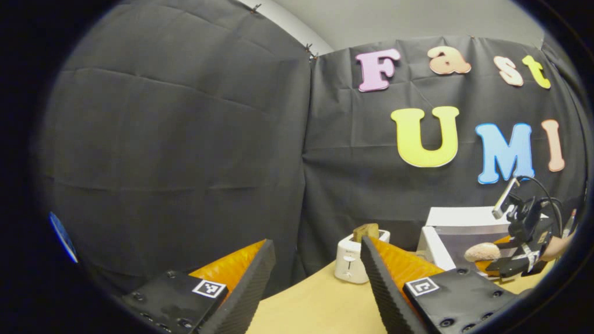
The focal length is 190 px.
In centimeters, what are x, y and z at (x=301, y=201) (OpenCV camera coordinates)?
(2.0, 21.1, 99.0)

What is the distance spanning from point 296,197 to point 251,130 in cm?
45.2

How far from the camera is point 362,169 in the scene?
875 millimetres

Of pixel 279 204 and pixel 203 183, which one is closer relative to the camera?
pixel 203 183

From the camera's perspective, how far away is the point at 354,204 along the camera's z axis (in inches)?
34.79

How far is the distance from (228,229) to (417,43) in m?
1.59

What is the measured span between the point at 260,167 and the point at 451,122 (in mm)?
940

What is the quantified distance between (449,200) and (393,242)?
34.9 cm

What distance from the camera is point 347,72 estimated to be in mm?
1036

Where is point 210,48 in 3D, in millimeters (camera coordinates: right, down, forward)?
(-411, -587, 606)

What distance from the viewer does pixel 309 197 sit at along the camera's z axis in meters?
1.00

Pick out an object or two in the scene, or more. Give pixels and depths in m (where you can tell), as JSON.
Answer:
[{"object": "worktop", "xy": [316, 322]}, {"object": "toaster", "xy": [351, 259], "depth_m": 0.492}]

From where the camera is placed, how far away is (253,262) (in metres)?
0.11

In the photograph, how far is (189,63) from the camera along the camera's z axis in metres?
0.55

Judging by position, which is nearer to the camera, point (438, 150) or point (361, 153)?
point (438, 150)

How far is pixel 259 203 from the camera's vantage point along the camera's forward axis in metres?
0.80

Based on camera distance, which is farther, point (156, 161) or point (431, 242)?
point (156, 161)

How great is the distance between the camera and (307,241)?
39.40 inches
